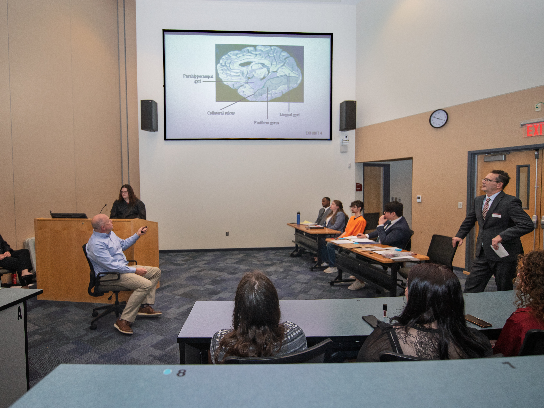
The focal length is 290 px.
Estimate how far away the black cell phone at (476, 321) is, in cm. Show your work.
Opposite edges: (465, 315), (491, 326)
Real size across the view ≈ 15.9 cm
Apparent size = √((491 − 465)² + (326 − 315)²) = 28 px
Distance from the camera = focal length × real size / apparent size = 290 × 15.9 / 28 = 164.7 cm
